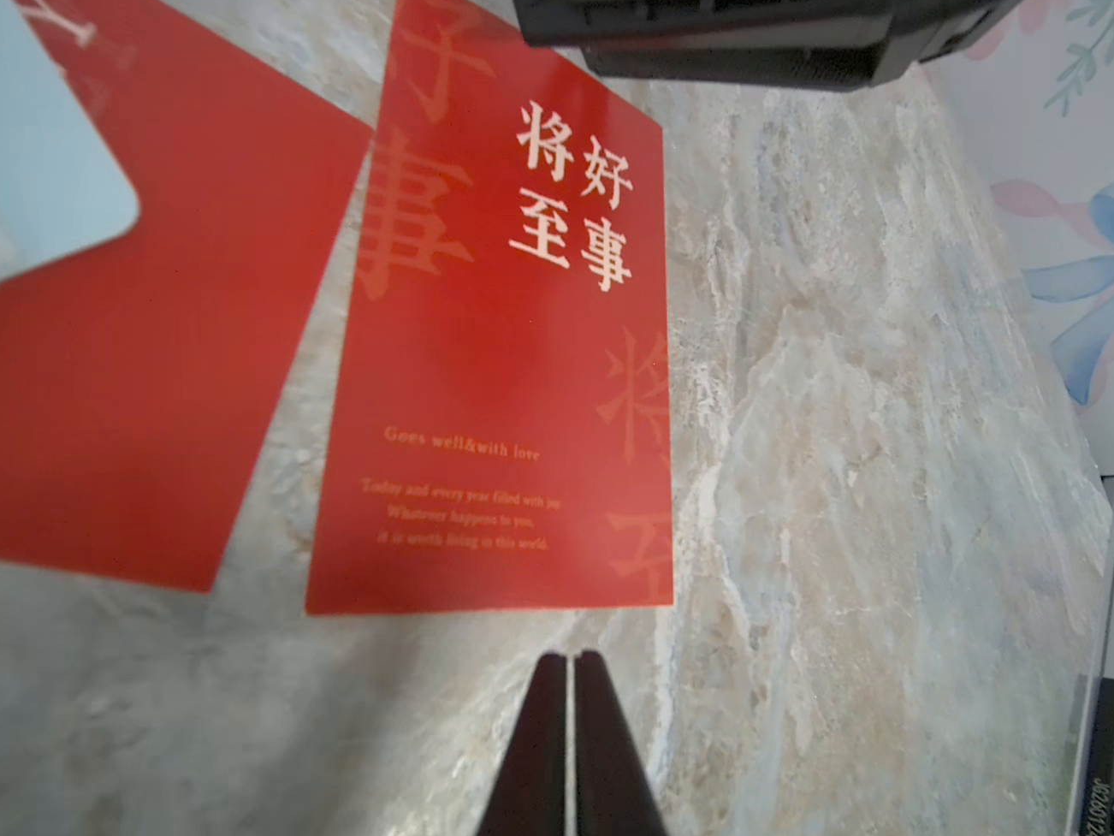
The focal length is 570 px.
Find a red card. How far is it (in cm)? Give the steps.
Position in the image: (495, 482)
Edges: (481, 10), (489, 607)
Apparent size = sqrt((489 - 481)^2 + (607 - 10)^2) = 597 px
Real size: about 14.5 cm
Depth = focal length * real size / apparent size = 570 * 14.5 / 597 = 13.8 cm
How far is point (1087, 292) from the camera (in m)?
0.449
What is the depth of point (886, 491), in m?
0.237
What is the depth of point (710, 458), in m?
0.176
